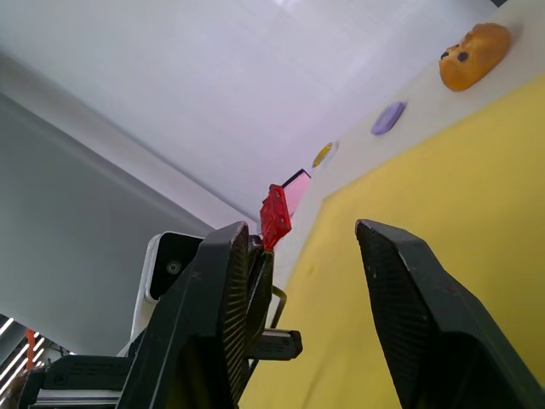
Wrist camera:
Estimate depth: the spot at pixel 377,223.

94 mm

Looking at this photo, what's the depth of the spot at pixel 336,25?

808 mm

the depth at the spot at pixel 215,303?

63 mm

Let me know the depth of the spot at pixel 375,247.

86 mm

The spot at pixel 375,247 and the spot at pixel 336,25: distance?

856 mm

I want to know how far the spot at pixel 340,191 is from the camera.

621 mm

